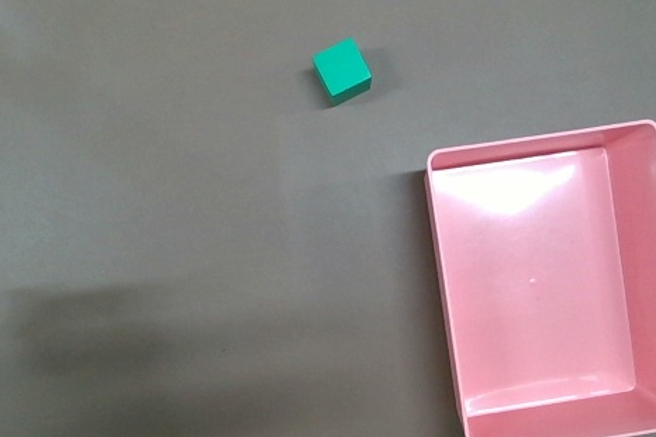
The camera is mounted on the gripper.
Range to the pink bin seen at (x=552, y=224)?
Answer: Approx. 25.6 inches
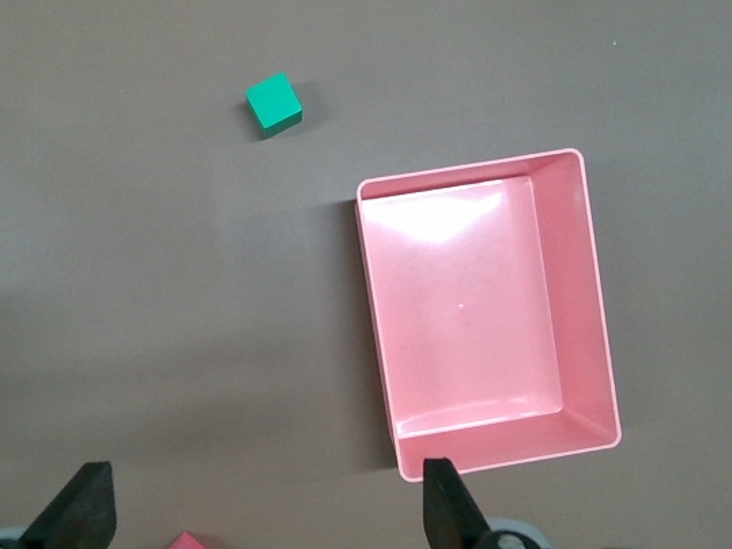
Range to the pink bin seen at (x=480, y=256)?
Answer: Approx. 25.5 inches
